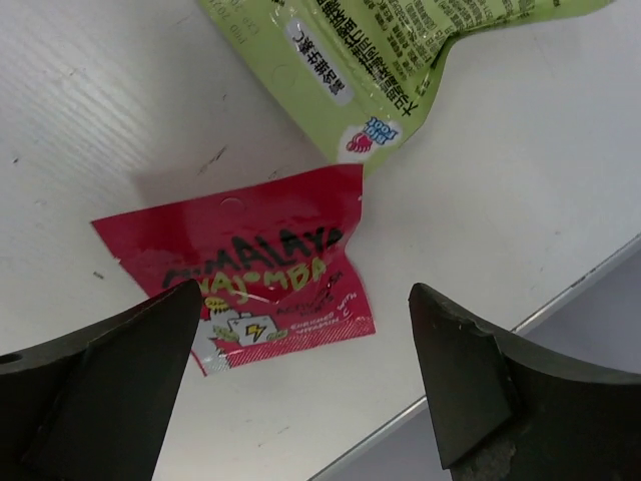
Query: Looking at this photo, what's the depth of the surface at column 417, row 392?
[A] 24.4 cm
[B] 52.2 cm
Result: [A]
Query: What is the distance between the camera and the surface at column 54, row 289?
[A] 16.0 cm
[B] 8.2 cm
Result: [A]
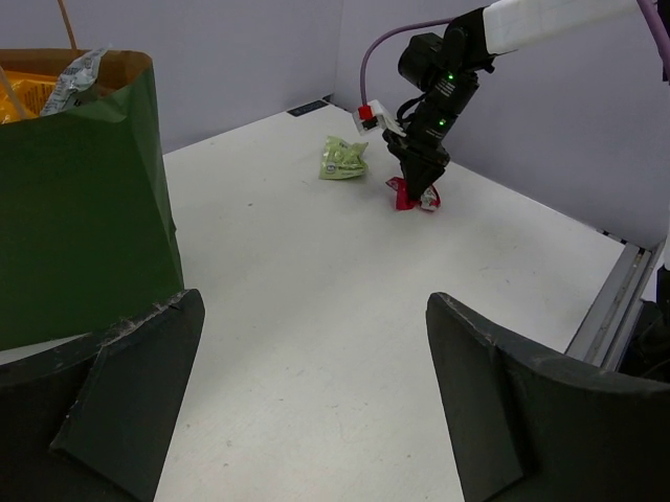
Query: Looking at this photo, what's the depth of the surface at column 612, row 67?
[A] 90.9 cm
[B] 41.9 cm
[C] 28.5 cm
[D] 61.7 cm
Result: [D]
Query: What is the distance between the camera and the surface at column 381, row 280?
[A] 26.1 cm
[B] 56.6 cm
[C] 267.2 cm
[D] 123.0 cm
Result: [B]
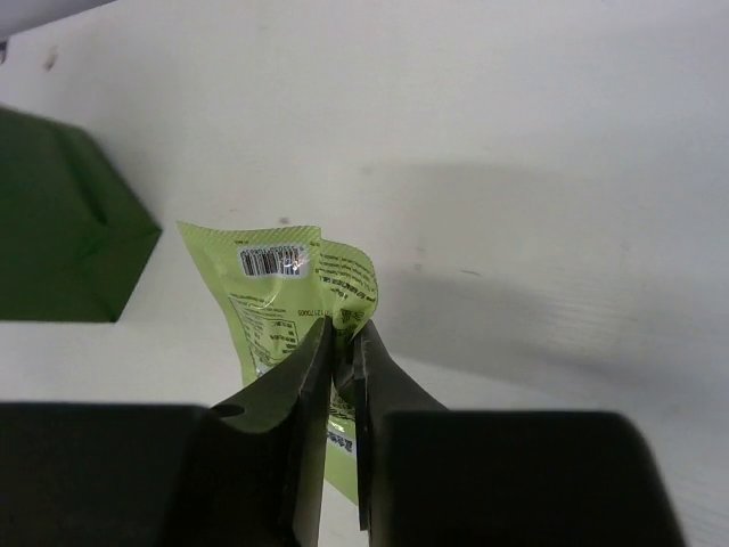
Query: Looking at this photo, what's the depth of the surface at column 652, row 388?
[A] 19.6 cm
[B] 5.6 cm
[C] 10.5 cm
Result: [A]
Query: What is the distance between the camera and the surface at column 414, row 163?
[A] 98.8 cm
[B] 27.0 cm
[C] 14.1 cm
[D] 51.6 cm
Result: [B]
